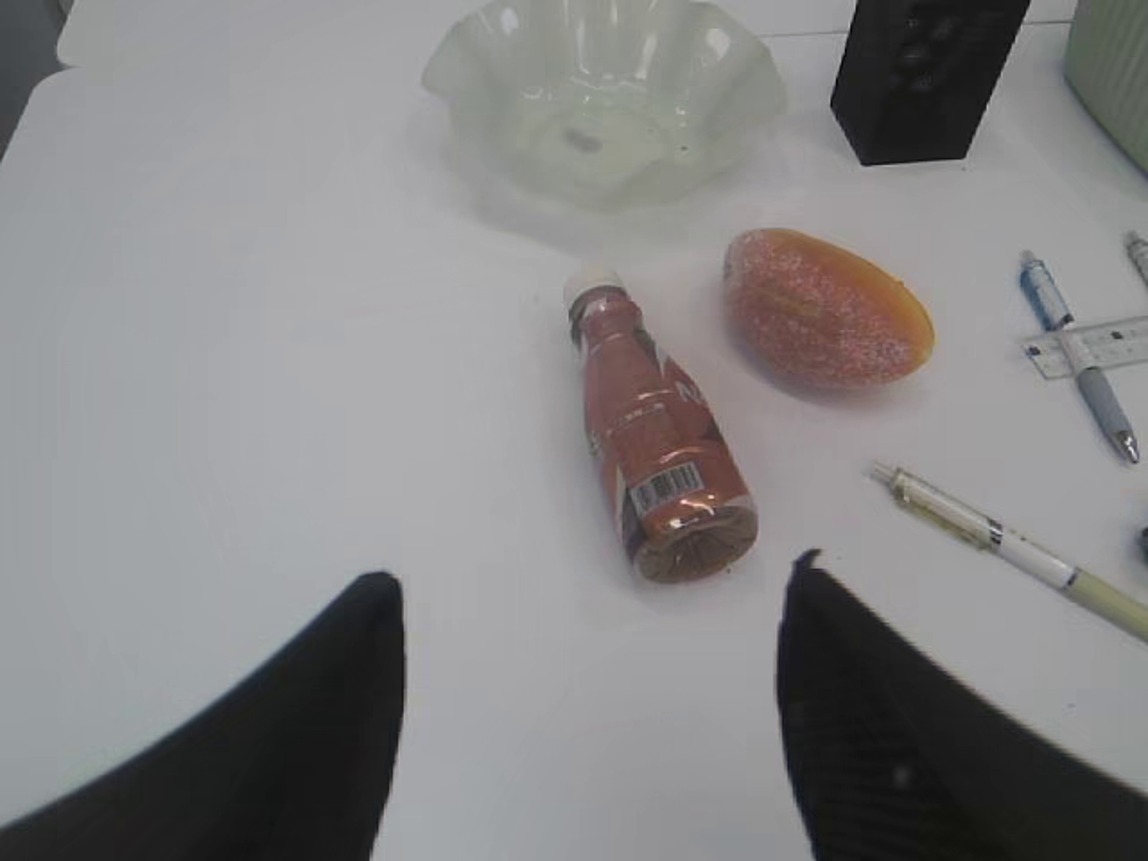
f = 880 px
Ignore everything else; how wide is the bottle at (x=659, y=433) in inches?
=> approximately 2.1 inches
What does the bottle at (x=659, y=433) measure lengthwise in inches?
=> approximately 6.0 inches
